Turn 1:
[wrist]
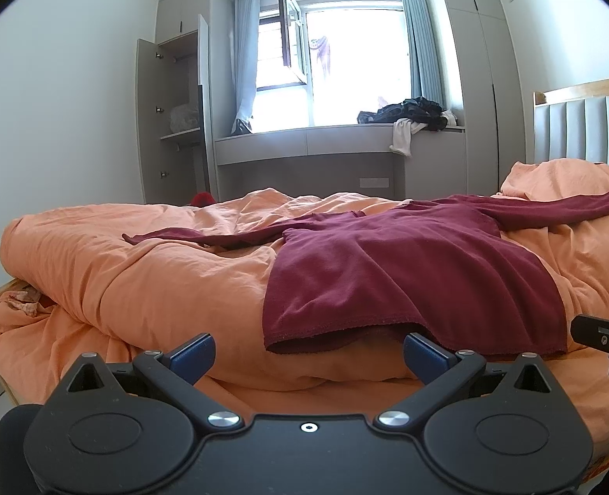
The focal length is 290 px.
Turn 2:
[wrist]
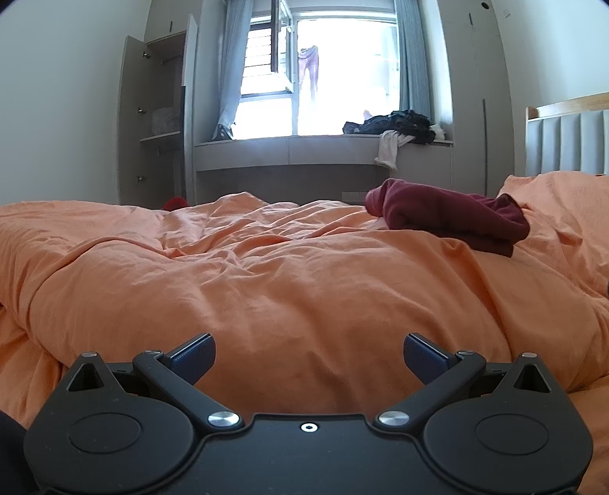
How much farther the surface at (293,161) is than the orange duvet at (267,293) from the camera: 1.69 metres.
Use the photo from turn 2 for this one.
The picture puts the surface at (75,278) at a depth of 0.24 metres.
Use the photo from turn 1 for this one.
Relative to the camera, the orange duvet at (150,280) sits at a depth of 0.36 metres.
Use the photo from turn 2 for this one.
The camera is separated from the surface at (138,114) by 1.90 metres.
